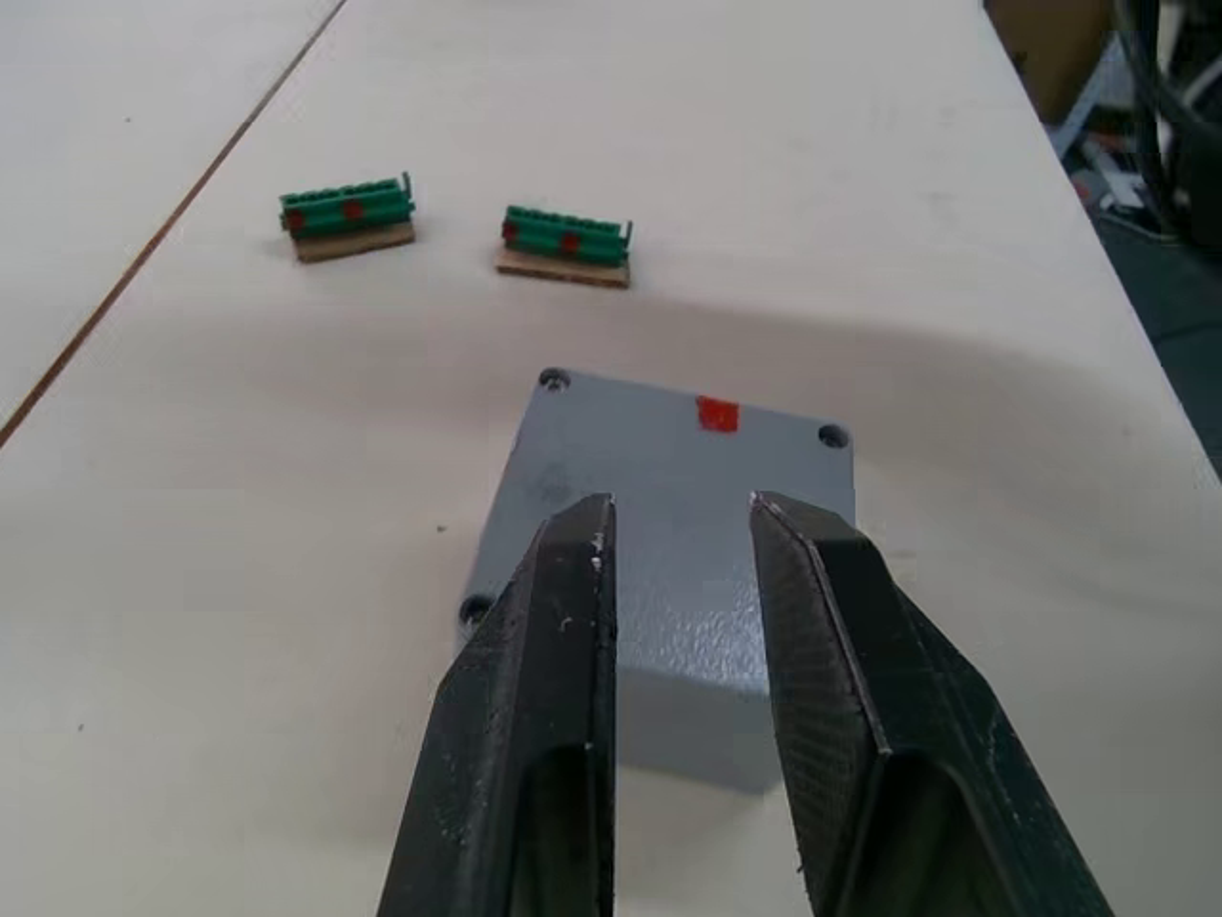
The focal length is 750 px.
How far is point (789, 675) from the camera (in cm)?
7.9
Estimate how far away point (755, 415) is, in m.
0.173
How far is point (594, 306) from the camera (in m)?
0.272
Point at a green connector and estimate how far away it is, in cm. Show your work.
Pixel: (329, 211)
Edges: (282, 220), (411, 196)
Apparent size = sqrt((411 - 282)^2 + (220 - 196)^2) = 131 px
True size ≈ 4.6 cm
Depth = focal length * true size / apparent size = 750 * 4.6 / 131 = 26.3 cm
